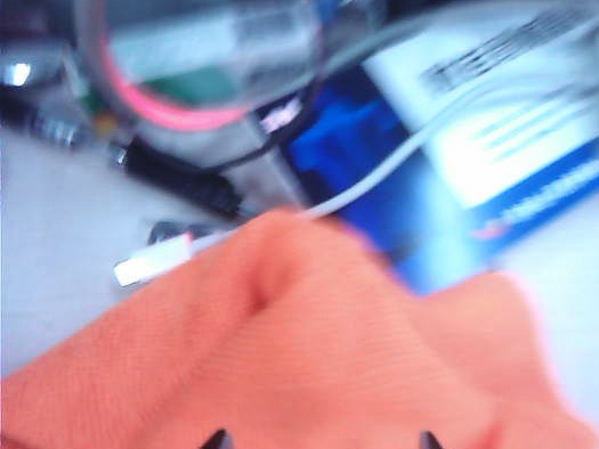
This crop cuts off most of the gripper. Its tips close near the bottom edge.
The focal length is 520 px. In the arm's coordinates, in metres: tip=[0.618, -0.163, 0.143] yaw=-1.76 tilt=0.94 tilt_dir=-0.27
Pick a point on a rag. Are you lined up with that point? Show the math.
Rag: at (309, 378)
Going straight down, the gripper lands at: (316, 447)
Gap right in the picture ≈ -0.003 m
Gap up in the picture ≈ 0.016 m
Picture right, in the arm's axes = (cos(yaw), sin(yaw)) = (cos(-1.76), sin(-1.76)) = (-0.188, -0.982)
Picture up, in the arm's axes = (-sin(yaw), cos(yaw)) = (0.982, -0.188)
Move = gap right × picture right + gap up × picture up = -0.003 × (-0.188, -0.982) + 0.016 × (0.982, -0.188) = (0.016, 0.000) m
Goal = tip + move = (0.618, -0.163) + (0.016, 0.000) = (0.634, -0.163) m
Length of the move = √(0.016² + 0.000²) = 0.016 m
Lined up (within 0.02 m)? 0.016 < 0.02, so yes
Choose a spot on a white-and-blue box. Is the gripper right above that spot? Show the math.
White-and-blue box: at (513, 149)
Going straight down, the gripper lands at: (316, 447)
Gap right in the picture ≈ 0.068 m
Gap up in the picture ≈ 0.107 m
Picture right, in the arm's axes = (cos(yaw), sin(yaw)) = (cos(-1.76), sin(-1.76)) = (-0.188, -0.982)
Picture up, in the arm's axes = (-sin(yaw), cos(yaw)) = (0.982, -0.188)
Move = gap right × picture right + gap up × picture up = 0.068 × (-0.188, -0.982) + 0.107 × (0.982, -0.188) = (0.092, -0.087) m
Goal = tip + move = (0.618, -0.163) + (0.092, -0.087) = (0.710, -0.250) m
Length of the move = √(0.092² + (-0.087)²) = 0.127 m
Lined up (within 0.02 m)? 0.127 ≥ 0.02, so no
